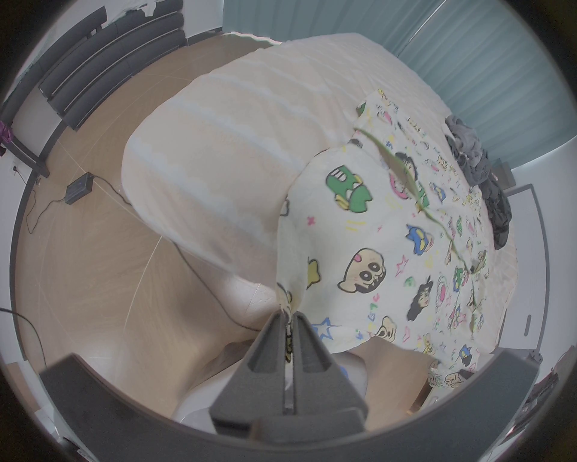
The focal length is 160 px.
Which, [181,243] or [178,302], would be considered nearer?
[181,243]

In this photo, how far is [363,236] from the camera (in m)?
0.129

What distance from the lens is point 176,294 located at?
45.1 cm

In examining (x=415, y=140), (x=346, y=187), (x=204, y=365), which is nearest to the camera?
(x=346, y=187)

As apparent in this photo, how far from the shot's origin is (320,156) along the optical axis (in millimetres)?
152

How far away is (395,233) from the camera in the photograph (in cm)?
13.9

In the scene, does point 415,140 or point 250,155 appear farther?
point 415,140

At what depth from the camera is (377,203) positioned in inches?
5.30

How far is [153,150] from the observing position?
0.406ft

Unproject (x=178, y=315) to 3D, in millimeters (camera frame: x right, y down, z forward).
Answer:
(-387, 298, 436)

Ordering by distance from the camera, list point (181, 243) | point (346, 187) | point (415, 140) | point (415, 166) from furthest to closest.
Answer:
point (415, 140)
point (415, 166)
point (181, 243)
point (346, 187)

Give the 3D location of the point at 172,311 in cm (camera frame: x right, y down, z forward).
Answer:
(-40.7, 28.5, 43.4)

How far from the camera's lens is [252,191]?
0.137m

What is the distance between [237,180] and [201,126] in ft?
0.266

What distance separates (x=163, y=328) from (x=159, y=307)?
7.7 centimetres

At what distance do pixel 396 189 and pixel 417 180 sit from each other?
8.3 cm

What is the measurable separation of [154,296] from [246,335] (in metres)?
0.364

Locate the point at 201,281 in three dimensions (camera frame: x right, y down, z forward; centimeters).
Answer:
(-30.2, 17.7, 48.9)

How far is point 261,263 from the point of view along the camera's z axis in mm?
151

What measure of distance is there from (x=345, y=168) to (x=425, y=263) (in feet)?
0.522

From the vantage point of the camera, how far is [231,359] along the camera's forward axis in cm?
33.4

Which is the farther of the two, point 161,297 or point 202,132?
point 161,297

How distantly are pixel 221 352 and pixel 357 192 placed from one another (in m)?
0.609
